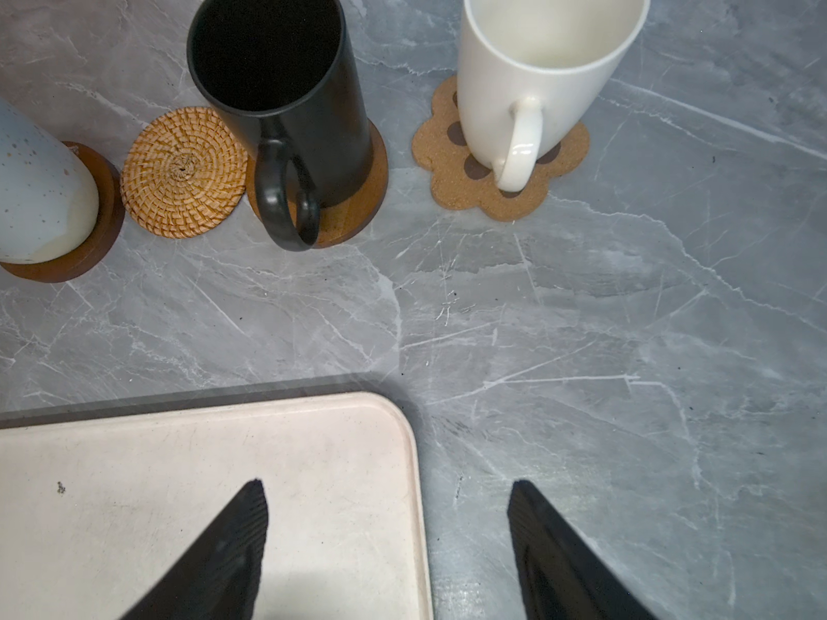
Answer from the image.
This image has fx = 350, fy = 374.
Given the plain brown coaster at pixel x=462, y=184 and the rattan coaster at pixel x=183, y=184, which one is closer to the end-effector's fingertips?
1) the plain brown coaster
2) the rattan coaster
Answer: 1
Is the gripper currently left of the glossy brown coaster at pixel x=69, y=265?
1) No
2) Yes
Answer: 1
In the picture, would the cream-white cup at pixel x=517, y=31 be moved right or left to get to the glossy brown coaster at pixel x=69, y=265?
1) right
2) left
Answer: 2
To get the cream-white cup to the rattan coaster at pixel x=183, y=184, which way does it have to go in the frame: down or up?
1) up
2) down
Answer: 2
